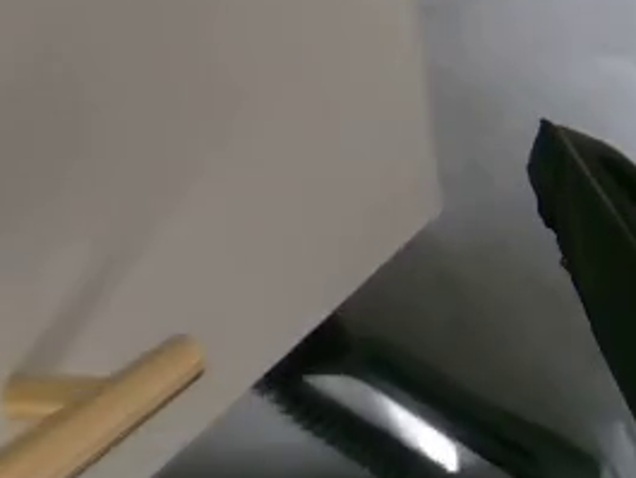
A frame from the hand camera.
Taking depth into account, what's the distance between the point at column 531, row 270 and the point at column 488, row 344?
~82 mm
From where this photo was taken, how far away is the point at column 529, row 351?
~757 mm
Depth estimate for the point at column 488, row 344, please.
~766 mm
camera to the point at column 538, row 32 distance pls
~695 mm
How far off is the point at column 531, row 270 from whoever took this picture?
~737 mm
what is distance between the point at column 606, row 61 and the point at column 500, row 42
~85 mm
